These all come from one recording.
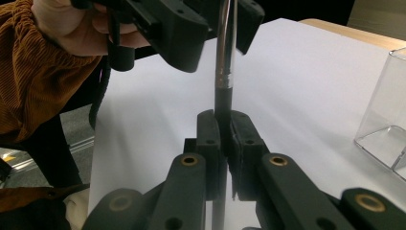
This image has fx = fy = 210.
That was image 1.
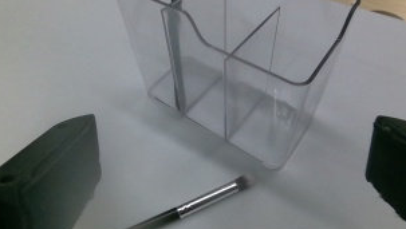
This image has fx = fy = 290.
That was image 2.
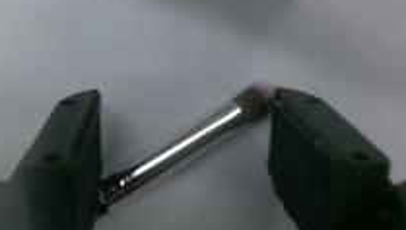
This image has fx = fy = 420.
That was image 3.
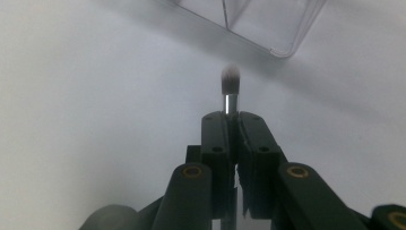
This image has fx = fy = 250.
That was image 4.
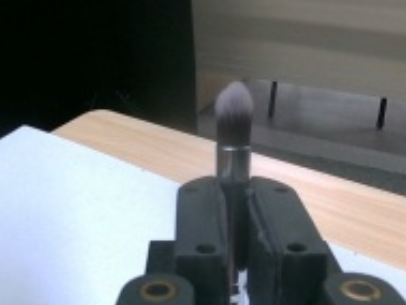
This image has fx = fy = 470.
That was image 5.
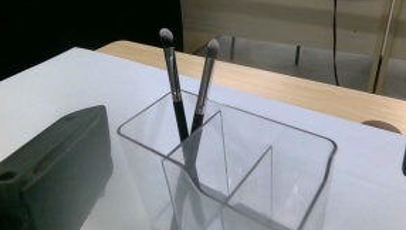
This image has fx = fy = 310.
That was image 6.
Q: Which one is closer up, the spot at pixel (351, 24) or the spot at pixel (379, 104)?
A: The spot at pixel (379, 104).
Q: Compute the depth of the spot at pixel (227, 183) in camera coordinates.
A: 10.0 inches.
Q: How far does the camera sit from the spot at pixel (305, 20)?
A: 53.7 inches.
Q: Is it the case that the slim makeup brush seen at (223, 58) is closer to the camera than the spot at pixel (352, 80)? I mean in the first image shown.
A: Yes.
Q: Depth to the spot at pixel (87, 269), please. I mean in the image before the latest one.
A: 12.7 inches.
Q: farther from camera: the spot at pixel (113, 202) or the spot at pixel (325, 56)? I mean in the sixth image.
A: The spot at pixel (325, 56).
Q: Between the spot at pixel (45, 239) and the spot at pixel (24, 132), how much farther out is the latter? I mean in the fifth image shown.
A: 6.3 inches.
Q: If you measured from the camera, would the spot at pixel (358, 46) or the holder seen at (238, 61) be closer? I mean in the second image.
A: The holder seen at (238, 61).
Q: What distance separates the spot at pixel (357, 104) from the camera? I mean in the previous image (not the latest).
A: 74.4 inches.
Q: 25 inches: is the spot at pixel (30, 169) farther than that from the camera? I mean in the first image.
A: Yes.
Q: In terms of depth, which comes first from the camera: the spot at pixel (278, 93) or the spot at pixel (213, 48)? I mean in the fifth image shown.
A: The spot at pixel (213, 48).
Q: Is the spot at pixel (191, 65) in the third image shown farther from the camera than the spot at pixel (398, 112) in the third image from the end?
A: No.
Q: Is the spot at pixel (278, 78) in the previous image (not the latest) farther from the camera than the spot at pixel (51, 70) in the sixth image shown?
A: Yes.
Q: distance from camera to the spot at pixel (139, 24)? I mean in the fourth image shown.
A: 6.6 inches.
